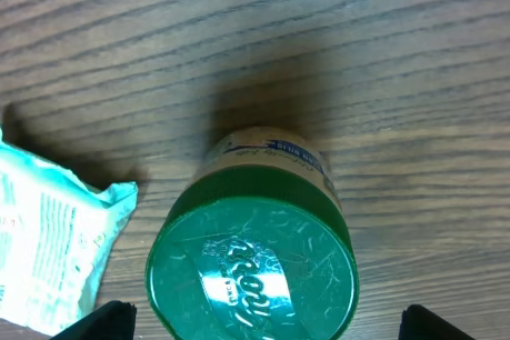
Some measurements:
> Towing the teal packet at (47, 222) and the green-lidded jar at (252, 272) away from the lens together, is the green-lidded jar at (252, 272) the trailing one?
Yes.
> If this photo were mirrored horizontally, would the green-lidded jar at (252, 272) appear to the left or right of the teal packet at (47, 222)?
Left.
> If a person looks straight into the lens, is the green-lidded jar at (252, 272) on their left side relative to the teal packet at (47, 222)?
Yes.
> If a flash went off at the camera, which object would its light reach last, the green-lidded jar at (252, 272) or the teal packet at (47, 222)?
The teal packet.
